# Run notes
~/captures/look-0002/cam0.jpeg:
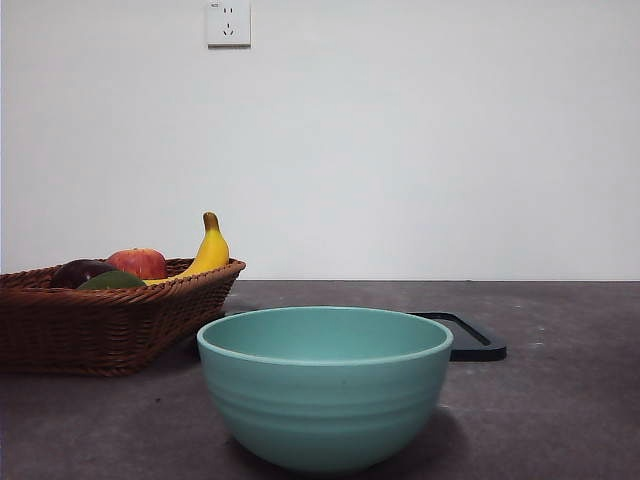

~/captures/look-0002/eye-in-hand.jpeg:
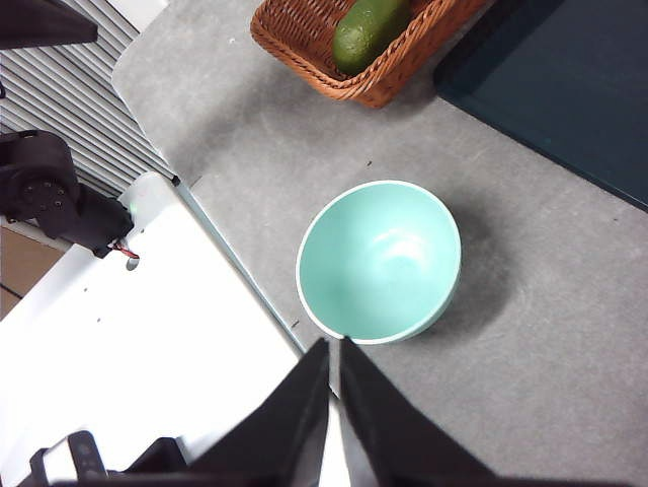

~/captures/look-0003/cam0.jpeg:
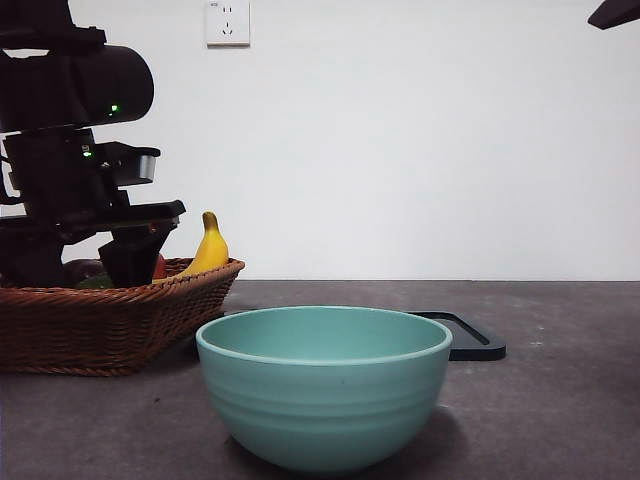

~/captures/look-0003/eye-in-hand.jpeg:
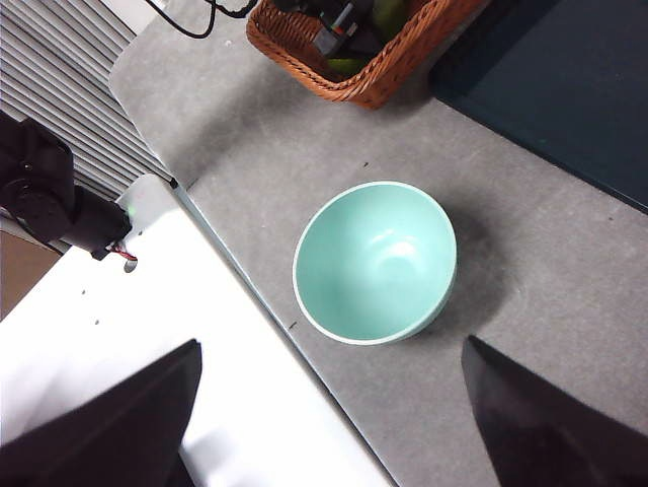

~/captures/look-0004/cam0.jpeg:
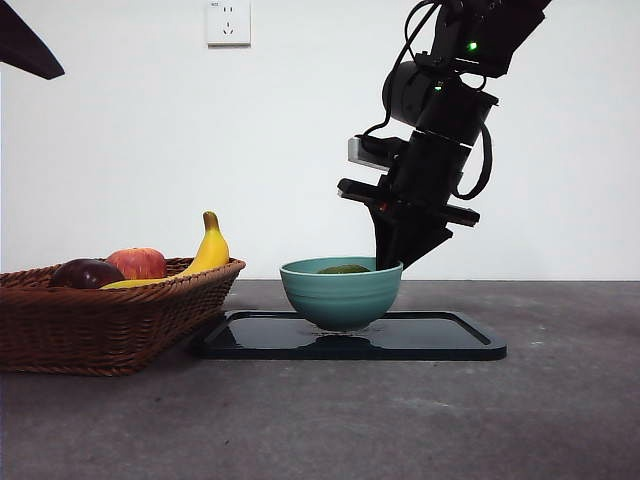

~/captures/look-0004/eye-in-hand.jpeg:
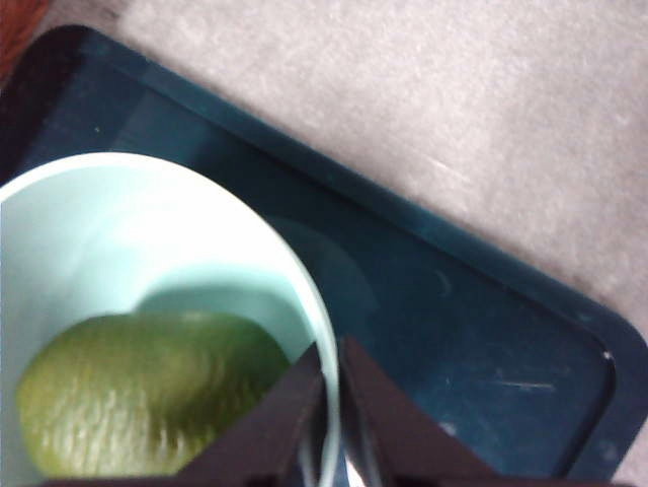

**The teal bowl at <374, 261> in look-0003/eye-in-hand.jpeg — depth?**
About 14.6 inches.

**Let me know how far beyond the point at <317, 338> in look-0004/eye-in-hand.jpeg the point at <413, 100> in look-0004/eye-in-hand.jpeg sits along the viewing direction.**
The point at <413, 100> in look-0004/eye-in-hand.jpeg sits 2.6 inches further back.

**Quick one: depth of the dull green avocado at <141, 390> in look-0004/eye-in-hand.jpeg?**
About 4.7 inches.

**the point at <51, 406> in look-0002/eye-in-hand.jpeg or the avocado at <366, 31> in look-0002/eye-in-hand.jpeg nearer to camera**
It looks like the avocado at <366, 31> in look-0002/eye-in-hand.jpeg is nearer.

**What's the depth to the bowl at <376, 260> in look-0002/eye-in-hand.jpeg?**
About 14.6 inches.

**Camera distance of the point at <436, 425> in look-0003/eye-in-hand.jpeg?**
Depth: 12.1 inches.

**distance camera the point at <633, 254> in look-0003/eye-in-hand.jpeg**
It's about 11.6 inches away.

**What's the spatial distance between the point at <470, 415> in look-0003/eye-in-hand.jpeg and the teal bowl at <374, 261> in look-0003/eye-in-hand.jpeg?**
About 5.2 inches apart.

